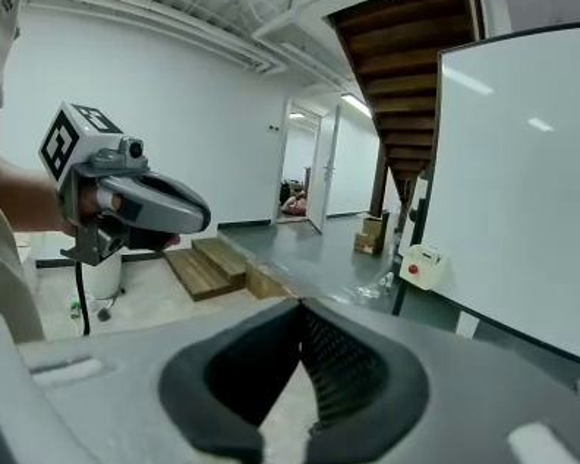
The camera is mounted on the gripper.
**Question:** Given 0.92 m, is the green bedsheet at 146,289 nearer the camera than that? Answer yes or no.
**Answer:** I don't see any green bedsheet in this image.

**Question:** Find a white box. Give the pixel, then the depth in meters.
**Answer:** 422,265, 0.64 m

